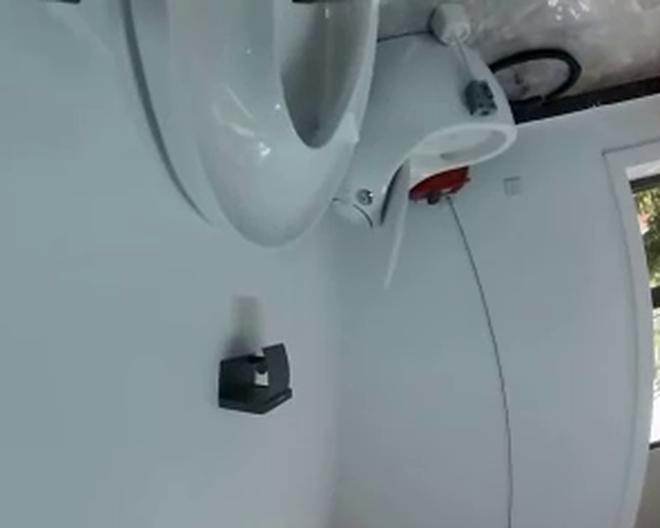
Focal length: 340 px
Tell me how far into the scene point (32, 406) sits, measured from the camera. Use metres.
0.295 metres
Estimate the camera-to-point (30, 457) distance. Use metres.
0.287 metres
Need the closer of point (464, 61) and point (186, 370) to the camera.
point (186, 370)
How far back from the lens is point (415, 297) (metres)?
1.771 metres
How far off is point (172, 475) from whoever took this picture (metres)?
0.546 metres
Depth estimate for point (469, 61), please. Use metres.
0.995 metres
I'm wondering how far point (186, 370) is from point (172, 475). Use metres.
0.195 metres
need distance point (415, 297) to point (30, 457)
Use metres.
1.656 metres
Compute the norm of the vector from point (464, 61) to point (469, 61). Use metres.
0.020 metres
